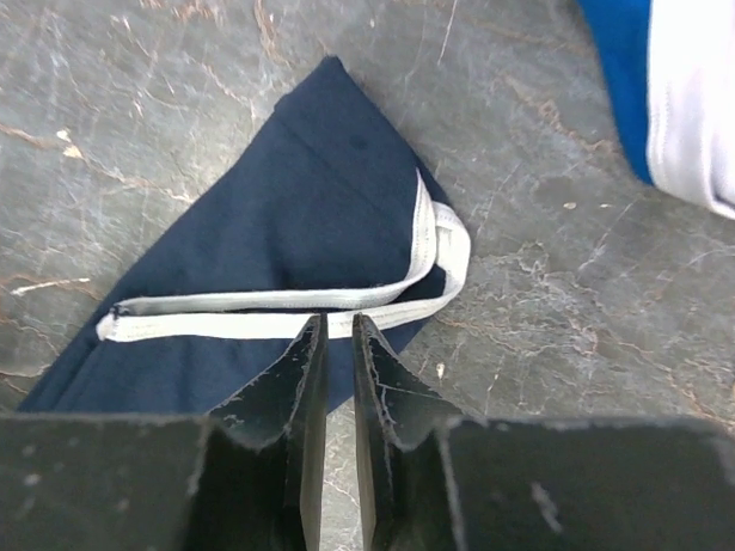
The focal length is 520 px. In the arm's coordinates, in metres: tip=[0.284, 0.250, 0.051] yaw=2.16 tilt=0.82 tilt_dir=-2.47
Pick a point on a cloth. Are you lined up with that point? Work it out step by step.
Cloth: at (726, 50)
Spot straight below the gripper: (349, 306)
Offset right in the image ≈ 0.105 m
Offset up in the image ≈ 0.075 m
Image right, in the arm's axes = (cos(yaw), sin(yaw)) = (cos(2.16), sin(2.16)) = (-0.556, 0.831)
Image up, in the arm's axes = (-sin(yaw), cos(yaw)) = (-0.831, -0.556)
Move = offset right · image right + offset up · image up = 0.105 · (-0.556, 0.831) + 0.075 · (-0.831, -0.556) = (-0.121, 0.046) m
Goal = tip + move = (0.284, 0.250) + (-0.121, 0.046) = (0.163, 0.296) m
Distance to move = √((-0.121)² + 0.046²) = 0.129 m
Lined up (within 0.02 m)? 0.129 ≥ 0.02, so no
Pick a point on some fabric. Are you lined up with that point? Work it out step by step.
Fabric: at (320, 230)
Spot straight below the gripper: (349, 306)
Offset right in the image ≈ -0.011 m
Offset up in the image ≈ 0.027 m
Image right, in the arm's axes = (cos(yaw), sin(yaw)) = (cos(2.16), sin(2.16)) = (-0.556, 0.831)
Image up, in the arm's axes = (-sin(yaw), cos(yaw)) = (-0.831, -0.556)
Move = offset right · image right + offset up · image up = -0.011 · (-0.556, 0.831) + 0.027 · (-0.831, -0.556) = (-0.016, -0.024) m
Goal = tip + move = (0.284, 0.250) + (-0.016, -0.024) = (0.268, 0.226) m
Distance to move = √((-0.016)² + (-0.024)²) = 0.029 m
Lined up (within 0.02 m)? 0.029 ≥ 0.02, so no
